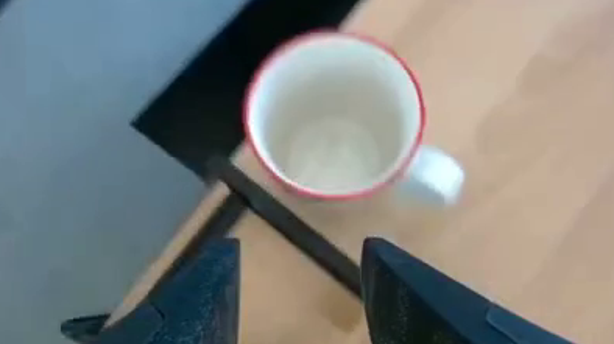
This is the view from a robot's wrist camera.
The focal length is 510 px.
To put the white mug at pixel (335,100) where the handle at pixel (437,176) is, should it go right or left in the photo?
Right
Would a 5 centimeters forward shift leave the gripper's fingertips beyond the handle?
No
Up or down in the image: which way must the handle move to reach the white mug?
Up
